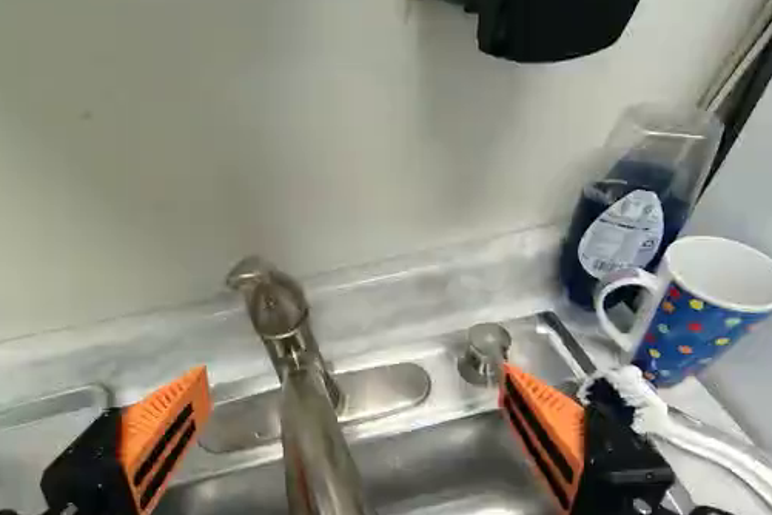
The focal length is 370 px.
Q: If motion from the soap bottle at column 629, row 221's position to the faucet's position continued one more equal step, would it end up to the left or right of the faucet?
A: Left.
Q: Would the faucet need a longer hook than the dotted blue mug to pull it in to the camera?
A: No.
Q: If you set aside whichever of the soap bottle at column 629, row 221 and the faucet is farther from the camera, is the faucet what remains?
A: Yes.
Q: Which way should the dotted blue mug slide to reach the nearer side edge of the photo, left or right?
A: Right.
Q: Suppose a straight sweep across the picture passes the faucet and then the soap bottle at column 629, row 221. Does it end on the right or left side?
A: Right.
